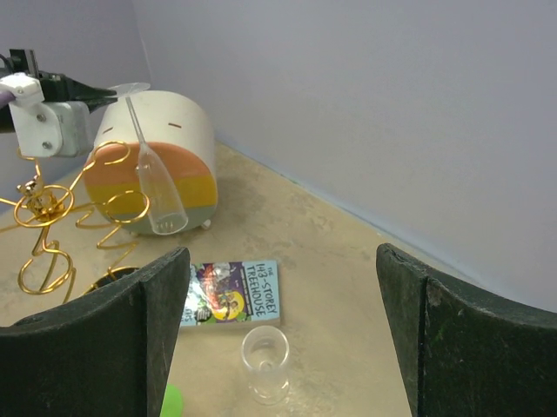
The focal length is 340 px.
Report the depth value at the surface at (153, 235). 743 mm
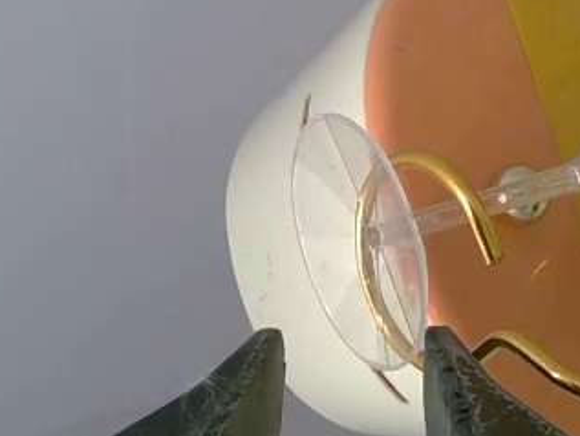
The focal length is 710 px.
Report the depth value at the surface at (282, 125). 331 mm
